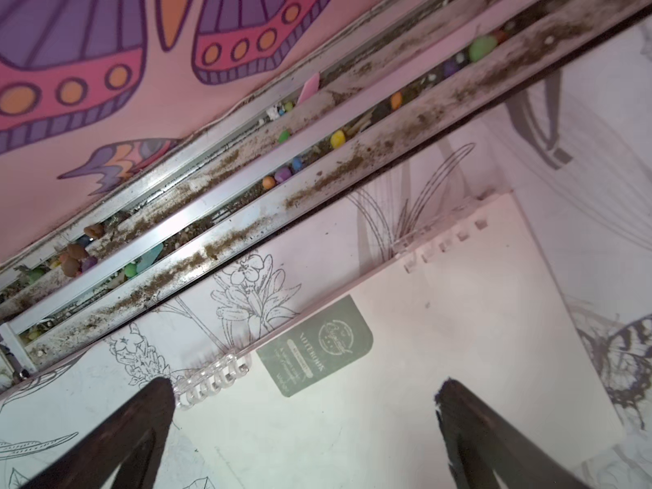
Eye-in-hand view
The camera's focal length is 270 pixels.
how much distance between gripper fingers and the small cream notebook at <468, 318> Approximately 3.8 inches
